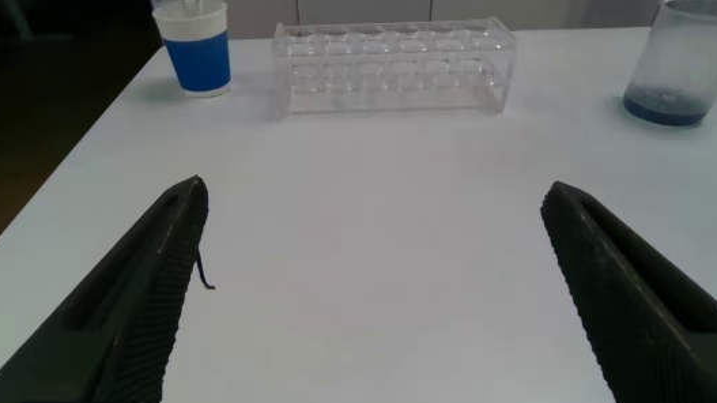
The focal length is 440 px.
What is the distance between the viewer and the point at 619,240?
3.85 inches

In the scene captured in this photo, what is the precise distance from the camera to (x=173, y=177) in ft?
1.25

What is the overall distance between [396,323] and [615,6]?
132.1 cm

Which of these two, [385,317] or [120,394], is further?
[385,317]

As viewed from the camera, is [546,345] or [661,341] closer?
[661,341]

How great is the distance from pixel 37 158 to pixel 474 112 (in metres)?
1.95

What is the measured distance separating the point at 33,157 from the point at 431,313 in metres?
2.07

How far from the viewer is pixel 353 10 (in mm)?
1303

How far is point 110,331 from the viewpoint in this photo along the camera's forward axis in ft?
0.23

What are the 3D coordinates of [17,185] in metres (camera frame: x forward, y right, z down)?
(1.615, -1.319, -0.061)

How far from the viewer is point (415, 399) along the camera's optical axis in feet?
0.75

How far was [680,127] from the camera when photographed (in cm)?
44.9

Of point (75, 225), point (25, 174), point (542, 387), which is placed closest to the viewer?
point (542, 387)

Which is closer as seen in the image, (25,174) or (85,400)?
(85,400)

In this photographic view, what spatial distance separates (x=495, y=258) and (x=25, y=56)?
325.8cm

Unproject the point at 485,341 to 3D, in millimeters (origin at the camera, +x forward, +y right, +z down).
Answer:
(258, 73, 81)

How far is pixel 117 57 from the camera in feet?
8.37

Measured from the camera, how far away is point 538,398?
0.23 metres

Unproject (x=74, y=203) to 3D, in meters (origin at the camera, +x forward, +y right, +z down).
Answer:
(0.352, -0.237, 0.002)

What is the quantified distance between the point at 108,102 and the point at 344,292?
229.8 cm

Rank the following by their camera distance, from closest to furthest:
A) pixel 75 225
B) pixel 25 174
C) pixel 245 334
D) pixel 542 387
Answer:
pixel 542 387
pixel 245 334
pixel 75 225
pixel 25 174

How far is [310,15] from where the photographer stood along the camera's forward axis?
4.270ft

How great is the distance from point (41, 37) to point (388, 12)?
2.72 m
